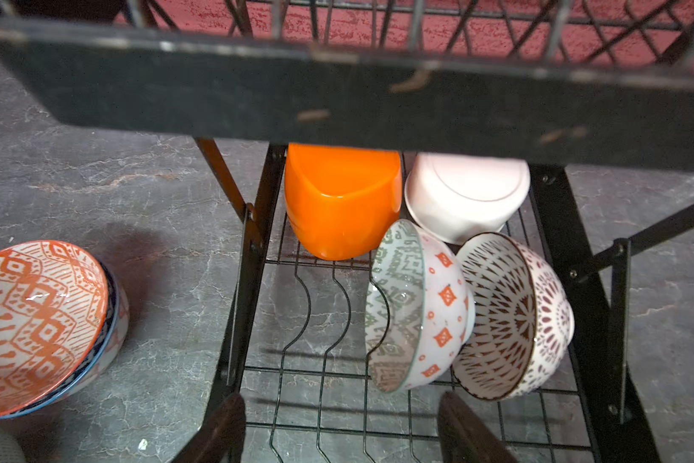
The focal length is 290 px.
In the wrist image, what vertical offset does the plain white bowl at <464, 194> have from the end effector's pointing axis? A rough figure will do.
up by 15 mm
What's the hand-relative offset to the plain orange bowl at <340, 203>? A rough figure will do.
right by 5 mm, up by 16 mm, forward by 152 mm
Up or down in my own frame, to aim at the dish rack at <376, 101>?
(A) down
(B) up
B
Lateral offset direction of the plain white bowl at <464, 194> relative to the TCP: left or right?
(A) right
(B) left
A
What lateral offset do the fingertips have to make up to be aligned with the dark-patterned bowl at <517, 317>?
(A) left by 150 mm
(B) right by 150 mm
B
The diamond-patterned bowl at <437, 308> sideways from the fingers: how far?
(A) left by 58 mm
(B) right by 58 mm
B
How far does the dish rack sit to either side of the jaws? A rough figure will do.
right by 8 mm
